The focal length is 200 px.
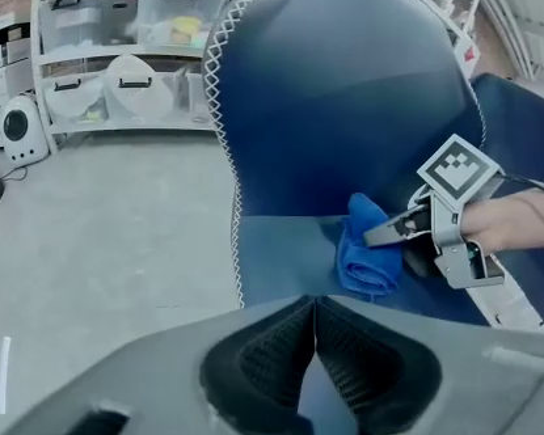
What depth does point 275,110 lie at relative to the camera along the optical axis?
0.186 metres

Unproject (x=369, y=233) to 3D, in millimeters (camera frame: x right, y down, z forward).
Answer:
(128, 24, 244)

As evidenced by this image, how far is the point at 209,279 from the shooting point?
693 millimetres

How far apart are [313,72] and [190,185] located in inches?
37.06

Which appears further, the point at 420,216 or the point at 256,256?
the point at 256,256

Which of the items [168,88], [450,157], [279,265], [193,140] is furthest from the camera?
[193,140]

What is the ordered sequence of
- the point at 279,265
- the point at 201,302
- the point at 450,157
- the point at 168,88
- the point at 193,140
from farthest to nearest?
1. the point at 193,140
2. the point at 168,88
3. the point at 201,302
4. the point at 279,265
5. the point at 450,157

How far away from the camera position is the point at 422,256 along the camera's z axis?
0.214 meters

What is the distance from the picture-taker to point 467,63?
1.095 meters

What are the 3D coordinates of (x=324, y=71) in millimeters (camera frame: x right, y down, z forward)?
(50, -155, 173)

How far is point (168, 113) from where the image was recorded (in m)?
1.052

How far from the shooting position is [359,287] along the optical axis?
243 millimetres

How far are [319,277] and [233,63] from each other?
25.4 centimetres

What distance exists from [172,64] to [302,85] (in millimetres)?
1183

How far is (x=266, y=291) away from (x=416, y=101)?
0.344 meters

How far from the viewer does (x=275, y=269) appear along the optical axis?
0.254m

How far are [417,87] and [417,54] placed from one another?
0.051 metres

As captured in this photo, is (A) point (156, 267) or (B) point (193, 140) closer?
(A) point (156, 267)

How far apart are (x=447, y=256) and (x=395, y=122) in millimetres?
201

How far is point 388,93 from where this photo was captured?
20.7 cm

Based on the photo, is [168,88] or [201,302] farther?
[168,88]

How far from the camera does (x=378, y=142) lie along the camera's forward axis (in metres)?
0.249

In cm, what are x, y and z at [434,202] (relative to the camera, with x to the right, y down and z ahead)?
(16.9, -1.3, 16.4)
